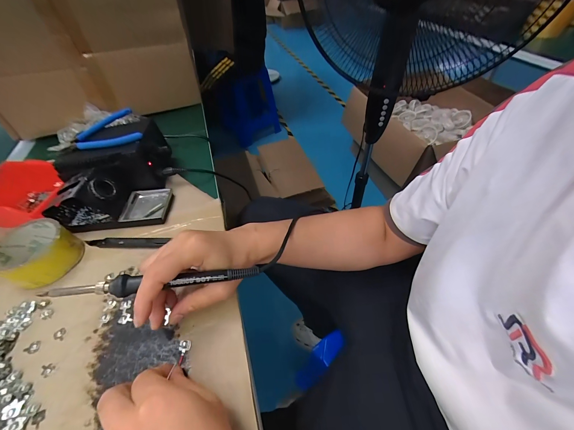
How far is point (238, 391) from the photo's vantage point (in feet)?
0.81

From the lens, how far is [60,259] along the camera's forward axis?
34.3 cm

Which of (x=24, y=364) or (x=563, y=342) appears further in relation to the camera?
(x=24, y=364)

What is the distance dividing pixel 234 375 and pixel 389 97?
683mm

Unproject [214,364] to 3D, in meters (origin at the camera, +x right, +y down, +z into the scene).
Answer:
(-0.078, 0.161, 0.269)

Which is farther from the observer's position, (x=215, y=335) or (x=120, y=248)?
(x=120, y=248)

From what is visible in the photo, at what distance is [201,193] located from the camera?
43.8cm

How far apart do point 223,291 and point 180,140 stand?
0.41 m

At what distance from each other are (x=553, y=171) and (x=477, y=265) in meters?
0.11

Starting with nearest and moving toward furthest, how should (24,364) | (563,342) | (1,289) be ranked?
1. (563,342)
2. (24,364)
3. (1,289)

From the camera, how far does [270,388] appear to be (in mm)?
949

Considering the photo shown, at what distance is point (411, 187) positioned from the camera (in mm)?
362

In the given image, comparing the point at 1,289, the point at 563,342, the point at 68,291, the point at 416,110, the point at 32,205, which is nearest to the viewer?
the point at 563,342

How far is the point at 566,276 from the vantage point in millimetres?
175

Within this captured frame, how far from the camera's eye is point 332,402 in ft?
1.18

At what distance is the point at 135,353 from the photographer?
11.01 inches

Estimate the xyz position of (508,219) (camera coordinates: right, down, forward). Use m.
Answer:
(0.199, 0.004, 0.225)

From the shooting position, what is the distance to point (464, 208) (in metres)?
0.26

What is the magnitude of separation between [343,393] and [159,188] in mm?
441

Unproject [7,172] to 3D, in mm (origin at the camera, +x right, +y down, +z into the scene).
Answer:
(-489, -74, 438)

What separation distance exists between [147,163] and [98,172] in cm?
7.2

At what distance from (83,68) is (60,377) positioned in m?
0.59
